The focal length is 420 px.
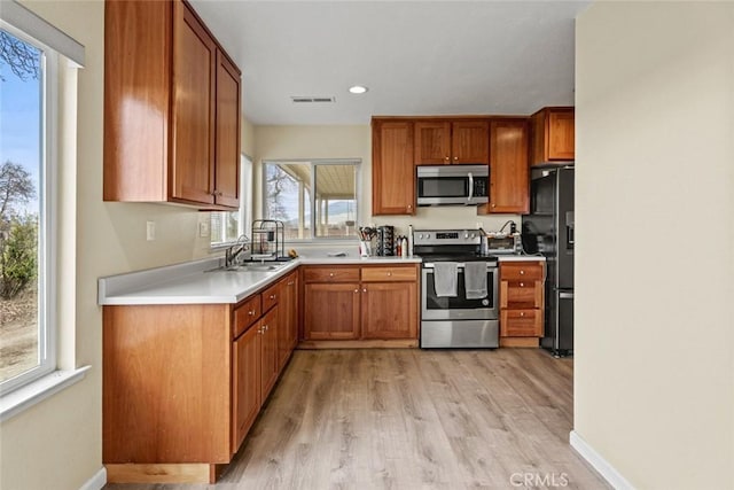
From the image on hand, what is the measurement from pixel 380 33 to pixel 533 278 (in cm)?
277

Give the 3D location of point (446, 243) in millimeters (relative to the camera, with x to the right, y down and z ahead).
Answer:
(880, -13, 4645)

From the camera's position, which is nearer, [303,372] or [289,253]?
[303,372]

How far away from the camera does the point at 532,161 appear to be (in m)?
4.38

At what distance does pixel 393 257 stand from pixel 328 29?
237 cm

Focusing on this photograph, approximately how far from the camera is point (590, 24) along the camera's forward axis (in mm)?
2191

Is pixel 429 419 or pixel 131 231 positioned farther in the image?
pixel 429 419

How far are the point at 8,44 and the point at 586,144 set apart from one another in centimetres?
251

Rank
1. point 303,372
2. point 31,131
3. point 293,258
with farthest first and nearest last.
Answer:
point 293,258, point 303,372, point 31,131

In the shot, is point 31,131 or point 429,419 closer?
point 31,131

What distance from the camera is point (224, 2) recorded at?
2.18m

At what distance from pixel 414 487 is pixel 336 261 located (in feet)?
8.01

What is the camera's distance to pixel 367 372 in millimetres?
3451

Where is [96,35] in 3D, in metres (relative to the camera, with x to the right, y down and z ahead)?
(-1.21, -0.94, 1.88)

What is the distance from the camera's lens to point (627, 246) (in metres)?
1.88

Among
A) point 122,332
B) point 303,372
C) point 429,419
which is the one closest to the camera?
point 122,332

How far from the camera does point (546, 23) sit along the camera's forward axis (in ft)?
7.87

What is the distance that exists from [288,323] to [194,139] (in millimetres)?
1752

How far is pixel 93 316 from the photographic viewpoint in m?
1.86

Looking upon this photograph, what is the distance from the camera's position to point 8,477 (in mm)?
1419

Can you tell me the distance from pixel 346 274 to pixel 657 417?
280 centimetres

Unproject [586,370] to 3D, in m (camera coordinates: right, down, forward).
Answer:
(1.16, 0.66, 2.22)

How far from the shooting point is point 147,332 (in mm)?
1936
